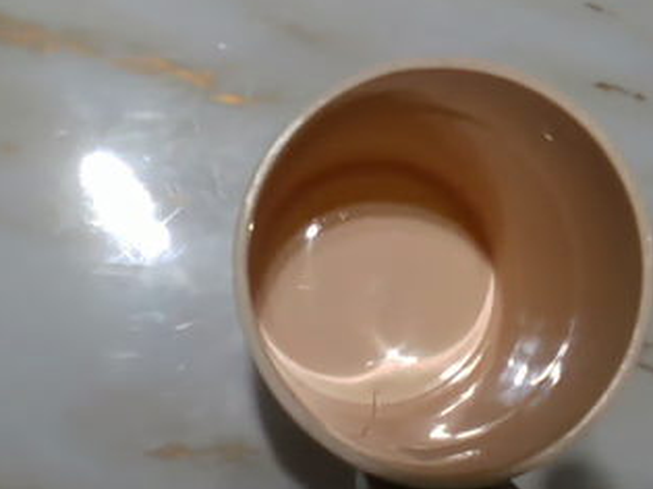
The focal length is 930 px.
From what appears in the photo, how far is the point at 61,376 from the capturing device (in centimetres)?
36.4

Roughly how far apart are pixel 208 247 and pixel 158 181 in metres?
0.033

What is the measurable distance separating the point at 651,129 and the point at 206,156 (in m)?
0.187

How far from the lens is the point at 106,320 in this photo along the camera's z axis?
0.368 meters

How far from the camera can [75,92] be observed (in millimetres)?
374

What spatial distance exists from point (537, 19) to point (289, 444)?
20.4 cm

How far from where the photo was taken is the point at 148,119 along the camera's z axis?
0.377 m

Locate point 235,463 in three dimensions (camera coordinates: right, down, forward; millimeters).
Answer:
(-36, 87, 370)

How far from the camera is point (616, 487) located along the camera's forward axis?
38.9 centimetres

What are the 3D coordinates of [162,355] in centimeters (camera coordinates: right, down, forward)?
(-6.5, 4.4, 37.0)

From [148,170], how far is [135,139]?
1.4 cm

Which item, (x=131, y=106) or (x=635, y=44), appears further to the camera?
(x=635, y=44)

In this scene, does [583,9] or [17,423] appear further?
[583,9]

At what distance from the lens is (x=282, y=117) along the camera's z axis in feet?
1.261

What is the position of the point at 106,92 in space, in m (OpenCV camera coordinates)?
(-0.089, -0.062, 0.376)

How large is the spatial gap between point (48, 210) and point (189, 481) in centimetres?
12.2

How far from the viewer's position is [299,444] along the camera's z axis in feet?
1.227

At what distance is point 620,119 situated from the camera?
0.404 metres

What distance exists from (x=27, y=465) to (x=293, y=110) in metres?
0.177

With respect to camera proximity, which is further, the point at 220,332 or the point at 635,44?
the point at 635,44

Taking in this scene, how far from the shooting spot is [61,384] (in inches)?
14.33
